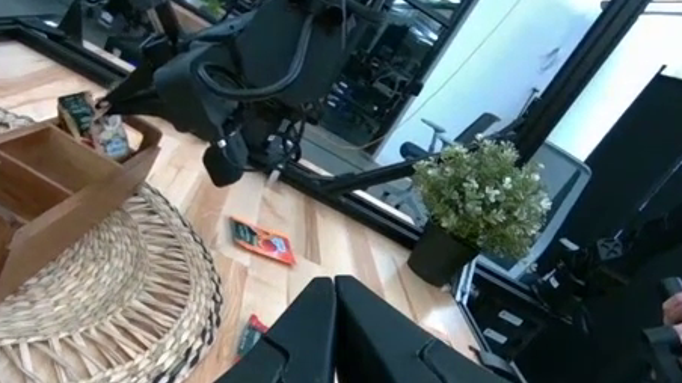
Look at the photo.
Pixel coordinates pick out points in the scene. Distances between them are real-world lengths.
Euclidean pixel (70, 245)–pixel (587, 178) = 2706 mm.
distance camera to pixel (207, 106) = 332 mm.
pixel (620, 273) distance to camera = 937 mm.
